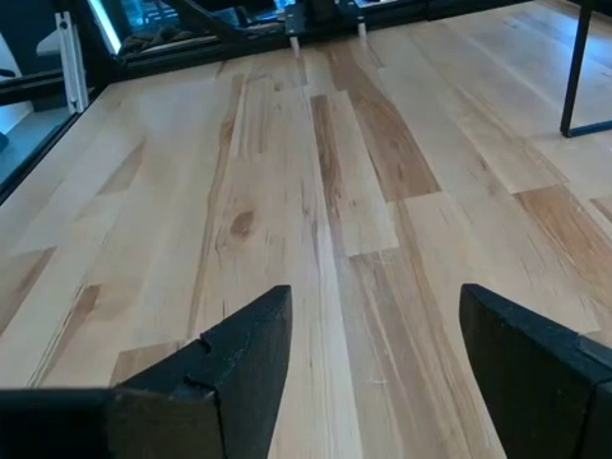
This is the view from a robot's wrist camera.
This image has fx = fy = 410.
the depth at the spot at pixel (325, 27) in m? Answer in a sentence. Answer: From where the picture was taken, the spot at pixel (325, 27) is about 0.644 m away.
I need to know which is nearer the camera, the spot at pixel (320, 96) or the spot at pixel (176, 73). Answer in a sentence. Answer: Of the spot at pixel (320, 96) and the spot at pixel (176, 73), the shallower in depth is the spot at pixel (320, 96).
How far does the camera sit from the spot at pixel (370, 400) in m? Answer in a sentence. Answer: The spot at pixel (370, 400) sits 0.194 m from the camera.
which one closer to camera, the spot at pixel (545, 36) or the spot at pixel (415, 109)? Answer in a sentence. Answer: Between the spot at pixel (545, 36) and the spot at pixel (415, 109), the lens is nearest to the spot at pixel (415, 109).
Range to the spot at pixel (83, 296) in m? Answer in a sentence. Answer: Seen from the camera, the spot at pixel (83, 296) lies at a depth of 0.298 m.
